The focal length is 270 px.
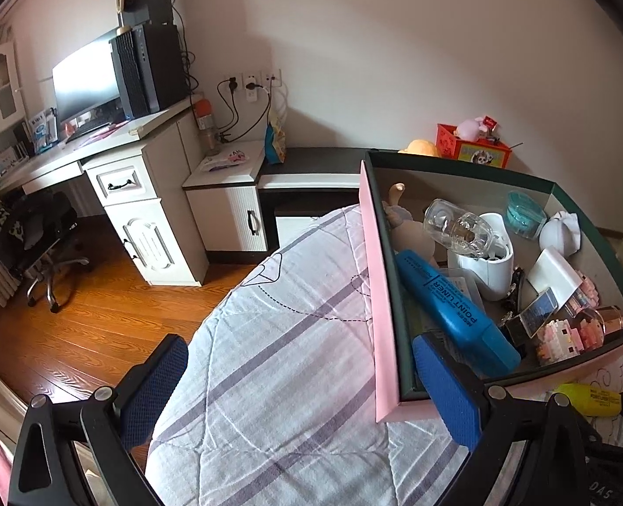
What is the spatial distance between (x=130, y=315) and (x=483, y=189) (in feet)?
4.20

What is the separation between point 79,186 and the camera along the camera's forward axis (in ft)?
4.30

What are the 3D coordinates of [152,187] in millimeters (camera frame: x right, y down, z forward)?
(-507, -214, 739)

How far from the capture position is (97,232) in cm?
143.0

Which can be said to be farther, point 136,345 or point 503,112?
point 503,112

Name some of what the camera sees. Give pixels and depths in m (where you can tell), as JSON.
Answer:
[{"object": "white desk", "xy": [137, 197], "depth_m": 0.762}, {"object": "white cup", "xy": [487, 267], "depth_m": 0.157}, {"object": "wooden floor", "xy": [83, 320], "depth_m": 0.937}, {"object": "office chair", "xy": [31, 233]}, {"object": "blue highlighter", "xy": [451, 311], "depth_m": 0.126}, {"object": "low cabinet", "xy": [232, 205], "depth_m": 0.969}]

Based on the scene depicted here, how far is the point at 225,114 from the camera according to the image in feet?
3.47

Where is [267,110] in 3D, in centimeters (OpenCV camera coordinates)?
(-18.3, -62.0, 104.7)

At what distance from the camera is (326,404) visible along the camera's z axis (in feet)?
0.44

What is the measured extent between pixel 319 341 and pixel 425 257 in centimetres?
9.2

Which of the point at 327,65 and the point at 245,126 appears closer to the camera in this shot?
the point at 327,65

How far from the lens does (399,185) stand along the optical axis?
0.21 metres

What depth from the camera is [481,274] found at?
0.16 metres

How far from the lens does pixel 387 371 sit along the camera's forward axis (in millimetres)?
118

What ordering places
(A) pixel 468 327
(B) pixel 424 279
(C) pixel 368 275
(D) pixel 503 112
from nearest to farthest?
(A) pixel 468 327 < (B) pixel 424 279 < (C) pixel 368 275 < (D) pixel 503 112

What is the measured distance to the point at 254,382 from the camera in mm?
144

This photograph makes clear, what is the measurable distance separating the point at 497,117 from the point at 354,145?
0.78 metres

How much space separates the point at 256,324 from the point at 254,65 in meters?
1.14
